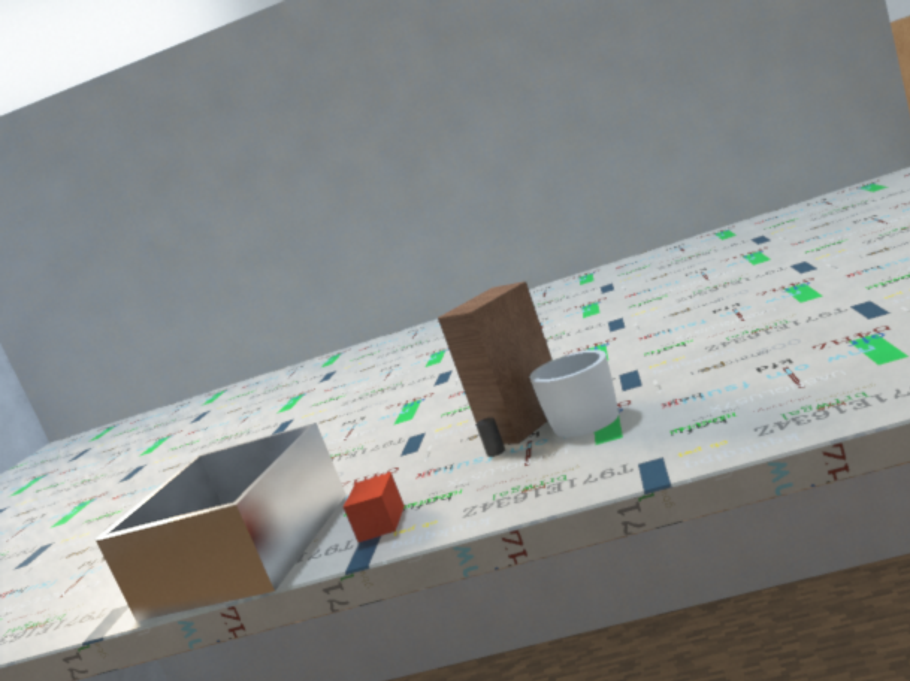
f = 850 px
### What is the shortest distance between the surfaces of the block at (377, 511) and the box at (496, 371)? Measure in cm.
11

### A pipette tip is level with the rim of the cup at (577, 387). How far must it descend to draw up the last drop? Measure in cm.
5

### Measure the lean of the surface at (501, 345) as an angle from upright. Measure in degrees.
0

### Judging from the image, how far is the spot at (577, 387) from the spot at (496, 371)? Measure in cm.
8

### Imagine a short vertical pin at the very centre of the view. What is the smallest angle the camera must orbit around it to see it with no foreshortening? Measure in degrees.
12

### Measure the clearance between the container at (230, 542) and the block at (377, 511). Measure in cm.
4

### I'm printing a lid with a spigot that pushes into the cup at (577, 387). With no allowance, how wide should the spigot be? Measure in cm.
6

